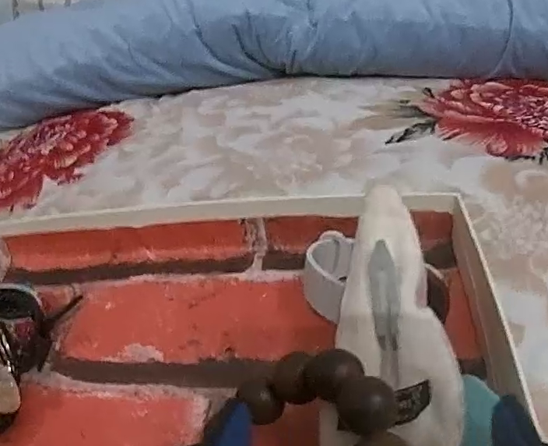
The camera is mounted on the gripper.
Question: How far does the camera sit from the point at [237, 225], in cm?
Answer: 29.0 cm.

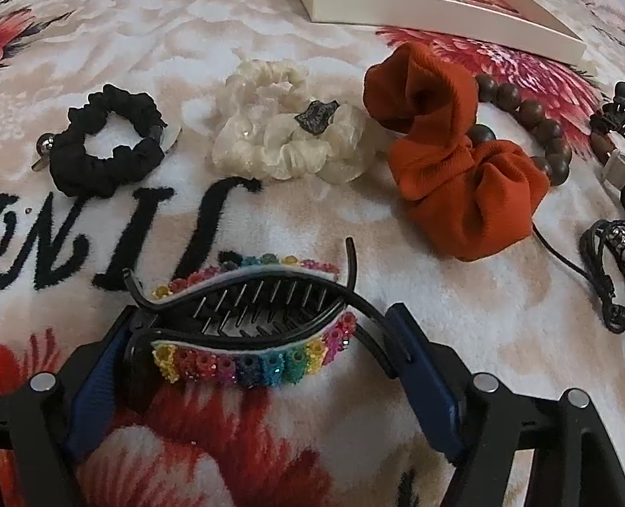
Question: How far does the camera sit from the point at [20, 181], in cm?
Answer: 13.2 cm.

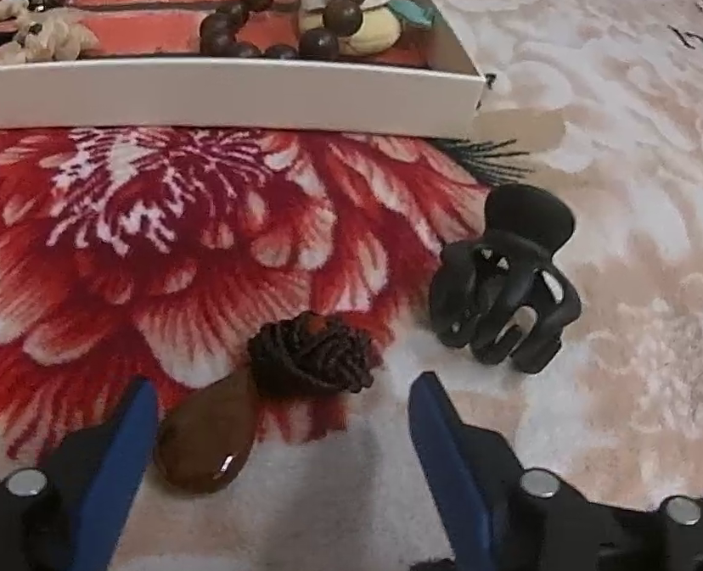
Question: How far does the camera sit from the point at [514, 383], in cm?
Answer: 15.9 cm.

